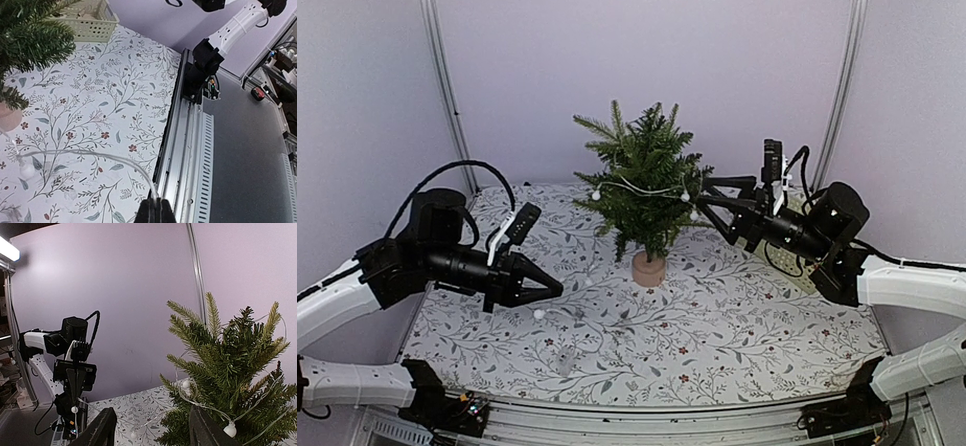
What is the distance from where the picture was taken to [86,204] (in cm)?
30.3

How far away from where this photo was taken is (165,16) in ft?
2.356

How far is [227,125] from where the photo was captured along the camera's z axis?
581 mm

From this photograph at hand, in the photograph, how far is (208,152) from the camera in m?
0.481

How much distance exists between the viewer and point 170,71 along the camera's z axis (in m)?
0.643

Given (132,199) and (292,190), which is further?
(292,190)

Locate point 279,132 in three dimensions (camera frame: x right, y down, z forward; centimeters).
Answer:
(53.8, 9.1, 69.2)

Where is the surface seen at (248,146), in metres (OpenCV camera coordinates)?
(0.311, 0.110, 0.560)

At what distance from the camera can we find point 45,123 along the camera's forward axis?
36.5cm

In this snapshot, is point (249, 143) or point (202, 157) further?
point (249, 143)

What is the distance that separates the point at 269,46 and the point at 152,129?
601 mm

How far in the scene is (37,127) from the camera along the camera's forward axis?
35.3cm

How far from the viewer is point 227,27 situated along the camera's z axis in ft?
1.615

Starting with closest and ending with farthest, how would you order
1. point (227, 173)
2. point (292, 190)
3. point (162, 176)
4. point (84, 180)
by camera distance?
1. point (84, 180)
2. point (162, 176)
3. point (227, 173)
4. point (292, 190)

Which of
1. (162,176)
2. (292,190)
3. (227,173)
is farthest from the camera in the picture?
(292,190)

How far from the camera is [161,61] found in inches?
25.84

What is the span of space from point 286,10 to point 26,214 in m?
0.957

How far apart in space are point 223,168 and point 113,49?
0.474 m

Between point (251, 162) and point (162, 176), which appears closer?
point (162, 176)

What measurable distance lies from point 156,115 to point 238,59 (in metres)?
0.503

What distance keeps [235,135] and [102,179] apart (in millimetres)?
416

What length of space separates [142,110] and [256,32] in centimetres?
56.1

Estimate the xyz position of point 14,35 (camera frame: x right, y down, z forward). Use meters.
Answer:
(-0.122, -0.067, 0.143)
